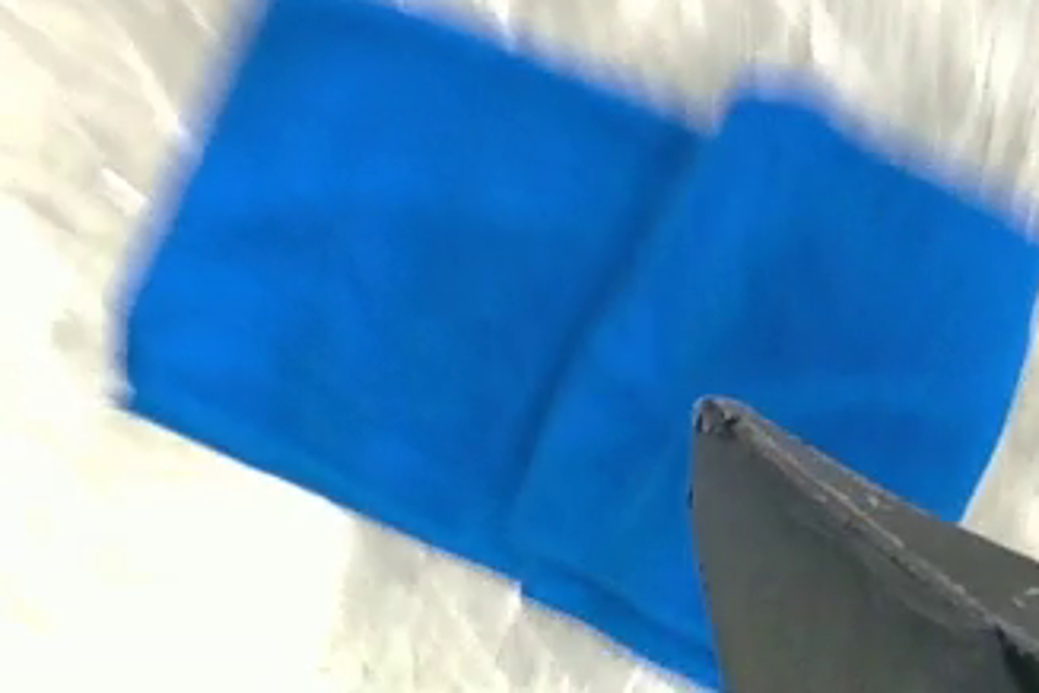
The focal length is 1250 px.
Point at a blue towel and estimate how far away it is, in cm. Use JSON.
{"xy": [449, 290], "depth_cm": 38.1}
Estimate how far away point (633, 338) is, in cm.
36.8
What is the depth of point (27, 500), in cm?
38.5
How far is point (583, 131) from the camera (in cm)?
38.6
